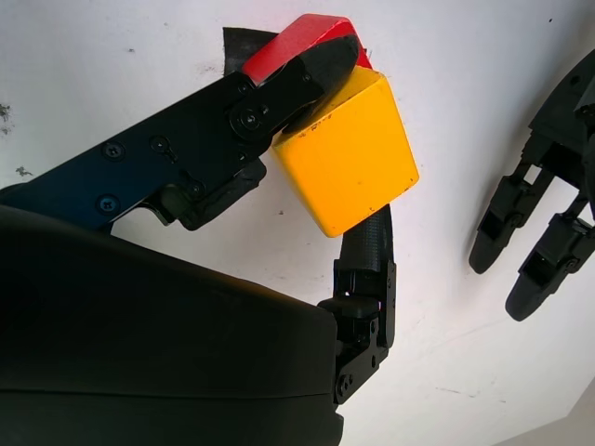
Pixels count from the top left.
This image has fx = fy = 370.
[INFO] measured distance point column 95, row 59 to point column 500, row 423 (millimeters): 751
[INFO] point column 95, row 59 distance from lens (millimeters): 171
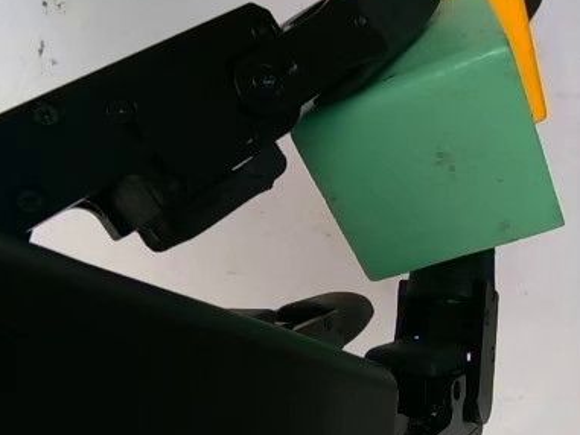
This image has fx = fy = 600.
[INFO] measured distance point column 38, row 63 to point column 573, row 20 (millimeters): 242
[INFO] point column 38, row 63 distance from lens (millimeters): 293
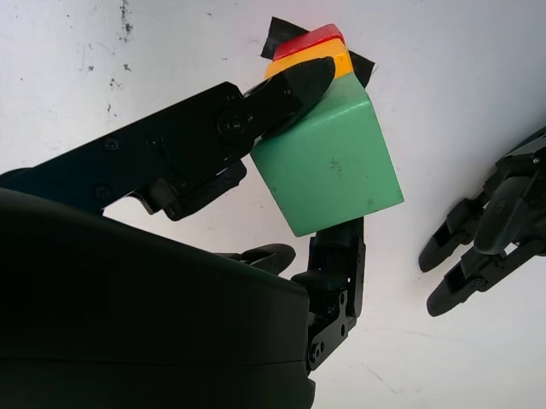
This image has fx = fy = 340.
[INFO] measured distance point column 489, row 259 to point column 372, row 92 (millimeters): 161
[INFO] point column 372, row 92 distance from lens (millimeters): 275
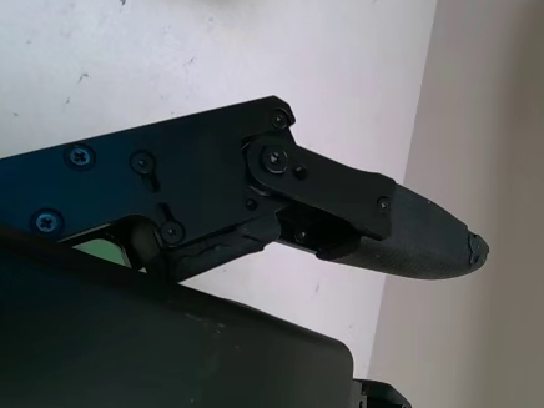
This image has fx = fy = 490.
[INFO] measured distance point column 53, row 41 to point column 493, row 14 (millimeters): 755
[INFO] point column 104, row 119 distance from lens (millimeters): 260
